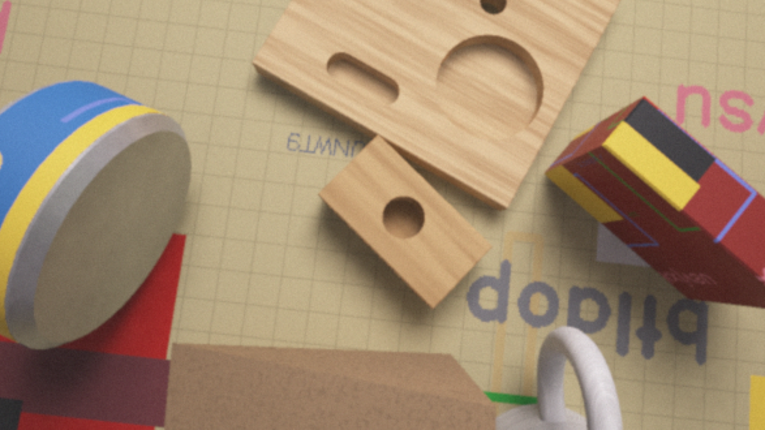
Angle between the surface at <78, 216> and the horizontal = 90°
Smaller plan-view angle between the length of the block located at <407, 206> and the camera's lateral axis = 45°
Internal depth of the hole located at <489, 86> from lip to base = 9 mm
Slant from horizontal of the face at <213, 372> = 34°
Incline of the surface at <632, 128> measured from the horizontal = 0°
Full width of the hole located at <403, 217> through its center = 17 mm
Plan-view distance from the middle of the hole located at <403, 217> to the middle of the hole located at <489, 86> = 67 mm
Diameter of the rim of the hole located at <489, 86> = 46 mm
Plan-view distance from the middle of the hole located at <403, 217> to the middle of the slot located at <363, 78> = 61 mm
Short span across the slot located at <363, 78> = 13 mm
